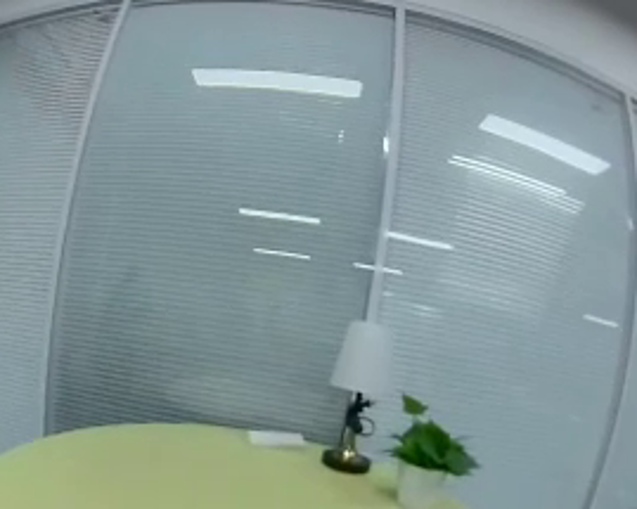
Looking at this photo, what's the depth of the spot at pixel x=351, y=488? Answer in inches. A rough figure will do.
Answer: roughly 26 in
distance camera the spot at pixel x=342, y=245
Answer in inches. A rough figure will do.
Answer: roughly 46 in
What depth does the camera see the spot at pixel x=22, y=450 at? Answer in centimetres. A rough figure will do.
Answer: roughly 47 cm
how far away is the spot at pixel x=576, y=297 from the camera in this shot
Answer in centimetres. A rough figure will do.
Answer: roughly 124 cm
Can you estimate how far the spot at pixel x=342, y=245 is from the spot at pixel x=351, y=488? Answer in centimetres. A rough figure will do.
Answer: roughly 74 cm
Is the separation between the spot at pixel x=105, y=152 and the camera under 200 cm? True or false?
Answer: true
